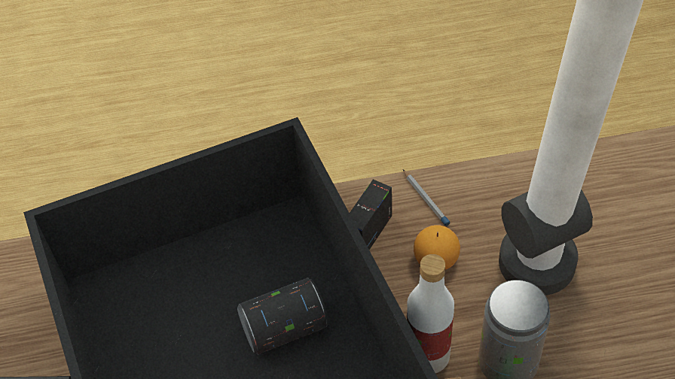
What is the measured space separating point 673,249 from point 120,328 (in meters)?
0.81

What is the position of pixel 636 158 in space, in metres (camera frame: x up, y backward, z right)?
(0.049, -1.583, 0.469)

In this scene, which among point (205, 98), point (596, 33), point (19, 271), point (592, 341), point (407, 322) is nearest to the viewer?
point (596, 33)

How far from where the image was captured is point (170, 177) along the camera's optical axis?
1413mm

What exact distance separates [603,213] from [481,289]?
23.4cm

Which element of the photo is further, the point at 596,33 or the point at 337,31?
the point at 337,31

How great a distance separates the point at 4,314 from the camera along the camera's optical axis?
1466mm

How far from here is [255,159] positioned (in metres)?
1.46

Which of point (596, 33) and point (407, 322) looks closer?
point (596, 33)

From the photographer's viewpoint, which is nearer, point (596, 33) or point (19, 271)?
point (596, 33)

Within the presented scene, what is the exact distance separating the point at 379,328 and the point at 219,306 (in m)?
0.25

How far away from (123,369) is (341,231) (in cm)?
36.0

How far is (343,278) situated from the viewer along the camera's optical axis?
147.2 cm

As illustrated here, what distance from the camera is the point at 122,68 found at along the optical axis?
268.6cm

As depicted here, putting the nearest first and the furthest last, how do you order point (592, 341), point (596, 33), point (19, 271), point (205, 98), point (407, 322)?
1. point (596, 33)
2. point (407, 322)
3. point (592, 341)
4. point (19, 271)
5. point (205, 98)

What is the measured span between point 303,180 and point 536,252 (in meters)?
0.37

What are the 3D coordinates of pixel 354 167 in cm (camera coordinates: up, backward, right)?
(5.4, -244.8, 4.1)

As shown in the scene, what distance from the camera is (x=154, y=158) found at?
2.50 m

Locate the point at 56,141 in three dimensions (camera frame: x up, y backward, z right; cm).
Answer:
(12.1, -254.2, -70.8)

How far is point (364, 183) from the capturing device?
1.58 meters

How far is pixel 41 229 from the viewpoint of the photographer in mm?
1386

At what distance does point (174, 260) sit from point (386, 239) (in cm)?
31.8

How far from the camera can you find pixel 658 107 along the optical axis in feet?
8.26
